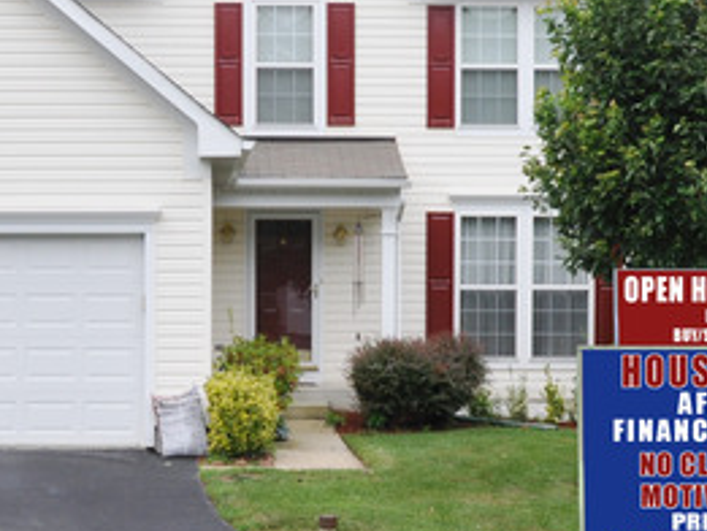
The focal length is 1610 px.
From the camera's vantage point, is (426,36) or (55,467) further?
(426,36)

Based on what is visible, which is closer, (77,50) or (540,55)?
(77,50)

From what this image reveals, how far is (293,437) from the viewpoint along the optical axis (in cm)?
1845

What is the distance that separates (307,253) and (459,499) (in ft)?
27.3

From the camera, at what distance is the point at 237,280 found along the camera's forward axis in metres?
21.5

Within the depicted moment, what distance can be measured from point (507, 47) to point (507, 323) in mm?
3720

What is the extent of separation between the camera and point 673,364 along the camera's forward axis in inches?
420

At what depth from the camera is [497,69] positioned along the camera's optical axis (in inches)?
883

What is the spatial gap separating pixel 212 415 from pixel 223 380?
0.45 m

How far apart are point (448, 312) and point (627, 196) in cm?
855

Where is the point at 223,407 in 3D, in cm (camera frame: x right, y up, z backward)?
(-129, -141, -1597)

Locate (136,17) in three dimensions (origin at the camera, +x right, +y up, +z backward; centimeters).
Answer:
(-292, 335, -2176)

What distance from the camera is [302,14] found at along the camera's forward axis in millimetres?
22071

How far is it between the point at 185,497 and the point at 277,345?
541 centimetres

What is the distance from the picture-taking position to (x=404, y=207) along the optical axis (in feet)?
71.8

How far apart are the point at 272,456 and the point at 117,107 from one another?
4169 mm

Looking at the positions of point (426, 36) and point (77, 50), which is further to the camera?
point (426, 36)

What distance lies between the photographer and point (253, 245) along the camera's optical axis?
21525 mm

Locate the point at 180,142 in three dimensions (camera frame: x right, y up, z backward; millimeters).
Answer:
(-1868, 1332, -17376)

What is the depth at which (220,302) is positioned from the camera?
2146 centimetres

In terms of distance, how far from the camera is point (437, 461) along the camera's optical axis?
16085mm
